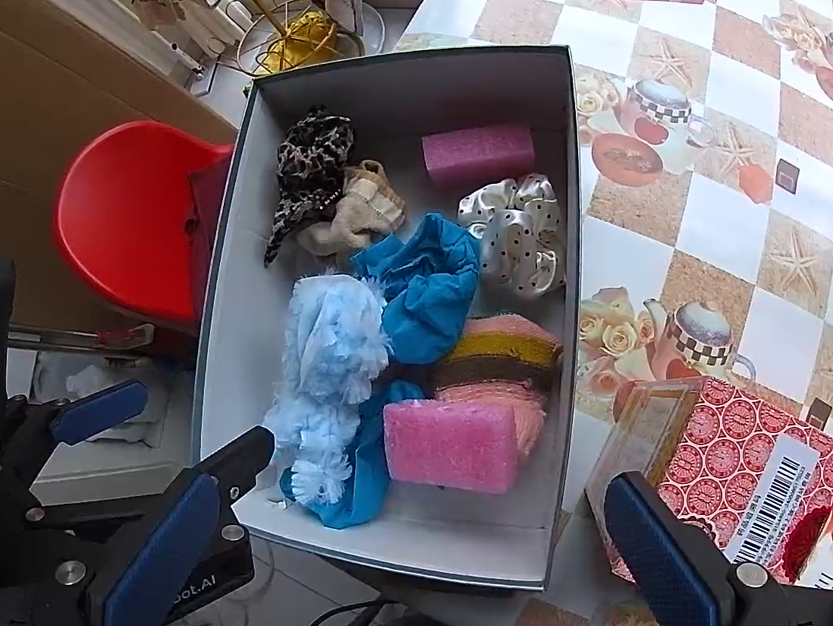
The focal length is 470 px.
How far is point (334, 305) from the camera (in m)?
0.246
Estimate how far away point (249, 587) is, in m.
0.963
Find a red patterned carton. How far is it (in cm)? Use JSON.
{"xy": [739, 469], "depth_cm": 12.7}
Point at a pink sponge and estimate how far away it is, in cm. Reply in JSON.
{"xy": [457, 444], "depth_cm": 22.9}
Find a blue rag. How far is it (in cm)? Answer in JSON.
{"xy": [427, 276], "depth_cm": 26.1}
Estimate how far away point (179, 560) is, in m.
0.088
